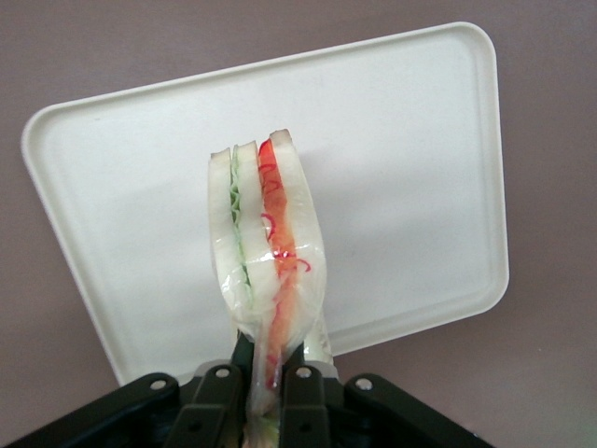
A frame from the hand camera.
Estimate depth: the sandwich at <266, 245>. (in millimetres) 156 millimetres
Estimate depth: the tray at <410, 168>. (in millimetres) 321 millimetres
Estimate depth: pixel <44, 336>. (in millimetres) 310 millimetres
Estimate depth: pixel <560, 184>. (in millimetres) 348 millimetres
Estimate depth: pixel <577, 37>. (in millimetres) 317 millimetres
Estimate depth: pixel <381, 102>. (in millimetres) 304 millimetres
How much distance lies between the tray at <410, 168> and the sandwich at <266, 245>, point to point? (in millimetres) 209 millimetres
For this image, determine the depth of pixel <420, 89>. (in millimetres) 306 millimetres
